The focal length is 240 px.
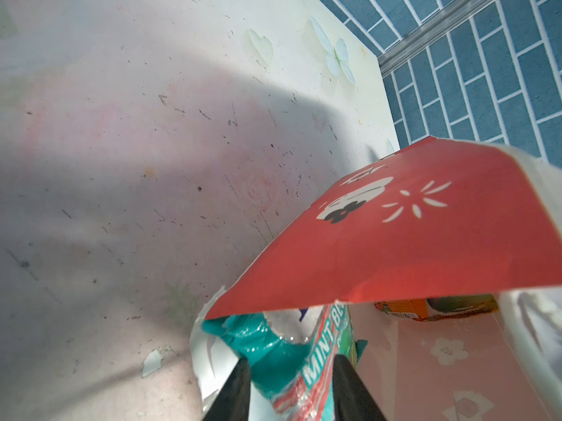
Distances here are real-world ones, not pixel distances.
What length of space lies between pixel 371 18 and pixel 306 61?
27.3 cm

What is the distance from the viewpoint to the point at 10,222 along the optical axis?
11.0 centimetres

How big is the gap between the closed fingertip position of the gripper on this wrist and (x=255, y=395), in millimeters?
24

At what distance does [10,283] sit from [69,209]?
0.121 ft

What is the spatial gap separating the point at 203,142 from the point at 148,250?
85 mm

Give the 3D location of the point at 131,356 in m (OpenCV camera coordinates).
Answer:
(-0.079, 0.073, 0.123)

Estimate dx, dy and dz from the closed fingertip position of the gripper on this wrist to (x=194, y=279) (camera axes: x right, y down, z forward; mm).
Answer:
(-60, -15, 66)

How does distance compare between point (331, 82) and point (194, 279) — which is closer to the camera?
point (194, 279)

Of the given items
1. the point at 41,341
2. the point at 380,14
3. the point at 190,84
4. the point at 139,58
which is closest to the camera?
the point at 41,341

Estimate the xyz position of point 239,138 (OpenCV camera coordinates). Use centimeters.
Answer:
(-3.5, -5.7, 21.1)

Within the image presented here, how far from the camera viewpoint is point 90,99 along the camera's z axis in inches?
5.66

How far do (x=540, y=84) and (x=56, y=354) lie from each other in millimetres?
708

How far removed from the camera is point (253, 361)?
0.292ft

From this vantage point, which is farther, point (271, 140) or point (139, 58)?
point (271, 140)

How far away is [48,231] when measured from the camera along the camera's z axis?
0.12 m

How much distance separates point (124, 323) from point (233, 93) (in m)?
0.18

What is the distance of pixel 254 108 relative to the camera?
0.23 m

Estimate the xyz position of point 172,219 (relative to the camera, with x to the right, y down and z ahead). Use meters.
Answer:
(-0.070, 0.006, 0.156)

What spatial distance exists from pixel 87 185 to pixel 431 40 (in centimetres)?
68.4

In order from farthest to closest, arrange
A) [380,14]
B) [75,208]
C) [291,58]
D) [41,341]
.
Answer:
[380,14], [291,58], [75,208], [41,341]

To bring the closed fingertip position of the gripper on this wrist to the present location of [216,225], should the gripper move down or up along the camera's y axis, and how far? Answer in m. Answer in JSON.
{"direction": "up", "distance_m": 0.047}

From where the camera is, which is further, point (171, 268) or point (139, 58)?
point (139, 58)

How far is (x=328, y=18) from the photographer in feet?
1.33

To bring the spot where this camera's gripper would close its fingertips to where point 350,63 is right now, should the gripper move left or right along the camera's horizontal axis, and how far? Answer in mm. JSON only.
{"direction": "right", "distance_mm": 117}

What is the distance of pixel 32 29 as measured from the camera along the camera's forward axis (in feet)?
0.44

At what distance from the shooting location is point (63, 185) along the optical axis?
0.412ft

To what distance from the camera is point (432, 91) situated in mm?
547
